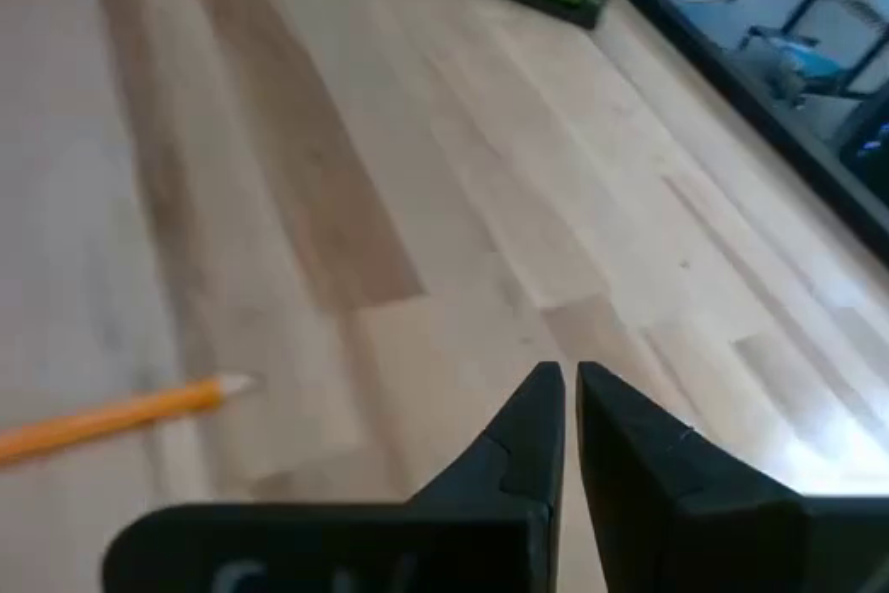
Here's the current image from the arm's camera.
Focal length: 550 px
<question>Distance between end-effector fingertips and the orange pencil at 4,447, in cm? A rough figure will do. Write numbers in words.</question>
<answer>Fifteen centimetres.</answer>
